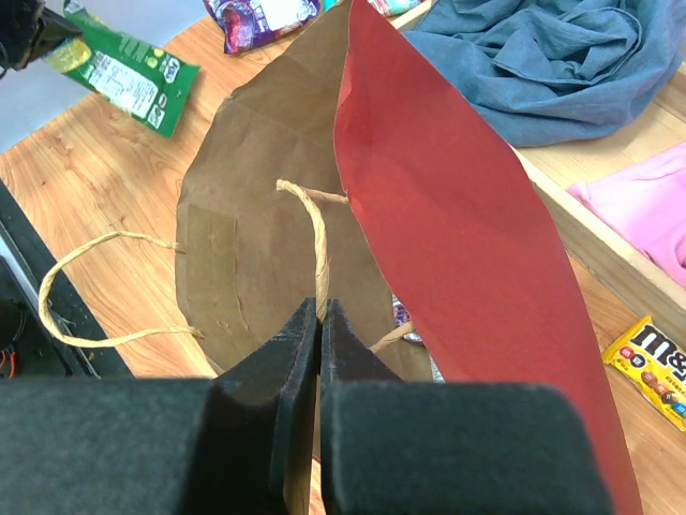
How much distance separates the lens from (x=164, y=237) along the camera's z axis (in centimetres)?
48.6

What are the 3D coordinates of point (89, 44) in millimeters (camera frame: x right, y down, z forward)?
(-288, -242, 474)

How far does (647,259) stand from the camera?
0.370 metres

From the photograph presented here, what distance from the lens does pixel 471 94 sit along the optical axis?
1.540ft

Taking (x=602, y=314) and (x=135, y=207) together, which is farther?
(x=135, y=207)

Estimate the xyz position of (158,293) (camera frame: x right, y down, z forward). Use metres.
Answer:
(-0.201, 0.042, 0.459)

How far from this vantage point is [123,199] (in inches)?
20.27

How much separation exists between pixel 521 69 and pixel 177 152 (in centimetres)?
41.6

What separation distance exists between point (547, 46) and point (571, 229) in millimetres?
206

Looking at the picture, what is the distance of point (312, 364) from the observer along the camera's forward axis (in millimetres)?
93

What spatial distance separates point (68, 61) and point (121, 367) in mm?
344

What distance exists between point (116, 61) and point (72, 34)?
0.195ft

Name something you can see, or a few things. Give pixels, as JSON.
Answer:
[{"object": "thin twine loop handle", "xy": [318, 240]}]

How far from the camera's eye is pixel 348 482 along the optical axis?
0.029 meters

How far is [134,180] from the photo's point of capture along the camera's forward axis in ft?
1.719

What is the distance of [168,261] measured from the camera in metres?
0.473

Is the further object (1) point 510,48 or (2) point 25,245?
(2) point 25,245
